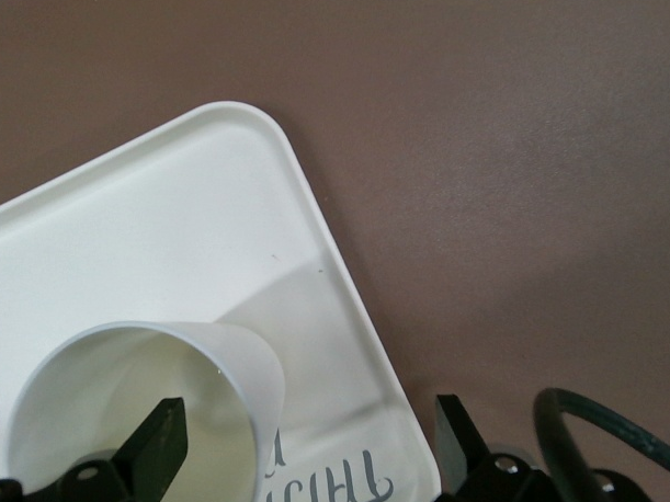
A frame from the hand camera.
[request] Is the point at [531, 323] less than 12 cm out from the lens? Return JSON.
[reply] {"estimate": false}
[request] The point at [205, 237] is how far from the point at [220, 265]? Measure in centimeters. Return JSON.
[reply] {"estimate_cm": 1.6}
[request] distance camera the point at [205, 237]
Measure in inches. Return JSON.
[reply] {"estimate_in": 8.2}
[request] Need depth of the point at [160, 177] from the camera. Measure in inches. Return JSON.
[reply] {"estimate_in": 8.3}
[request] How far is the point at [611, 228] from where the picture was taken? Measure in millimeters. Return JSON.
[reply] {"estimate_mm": 195}
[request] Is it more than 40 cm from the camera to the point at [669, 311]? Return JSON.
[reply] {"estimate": false}
